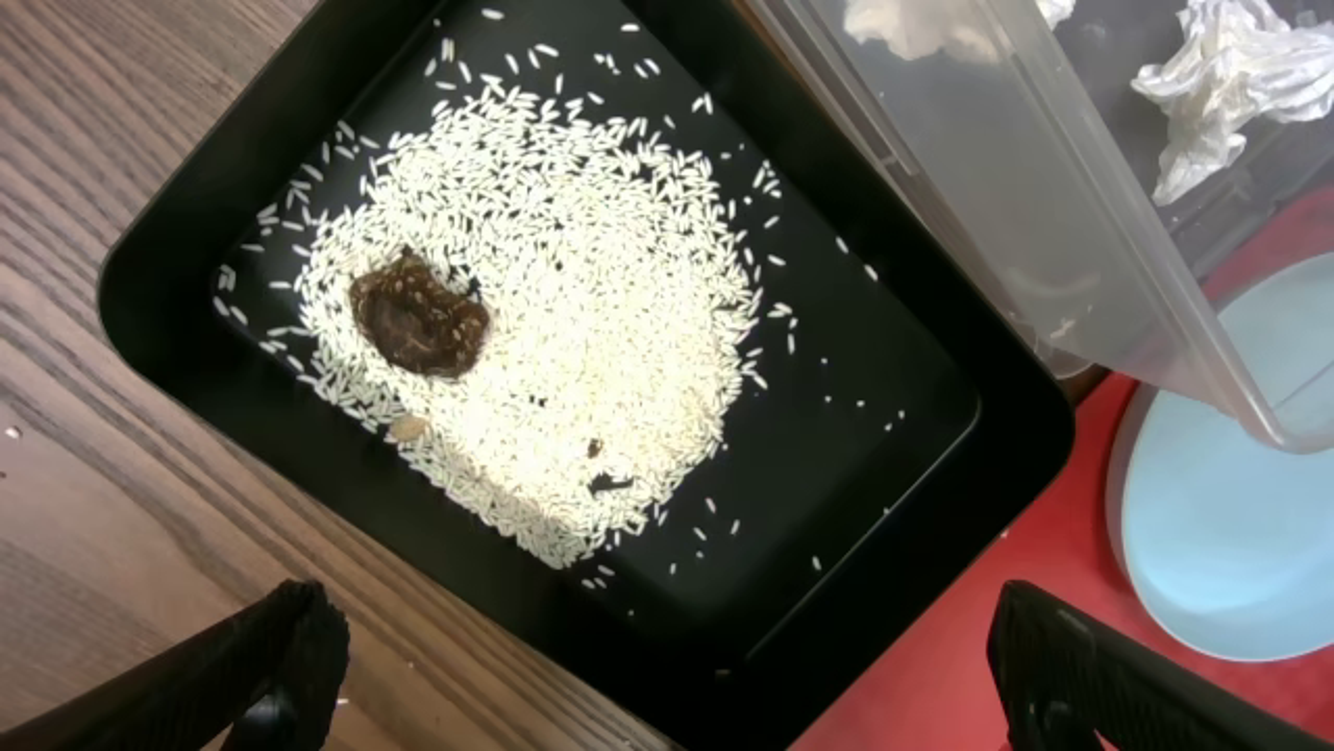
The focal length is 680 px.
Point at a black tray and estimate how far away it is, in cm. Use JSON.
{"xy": [753, 635], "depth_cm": 28.5}
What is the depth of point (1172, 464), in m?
0.297
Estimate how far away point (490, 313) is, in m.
0.232
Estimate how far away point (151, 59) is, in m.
0.202
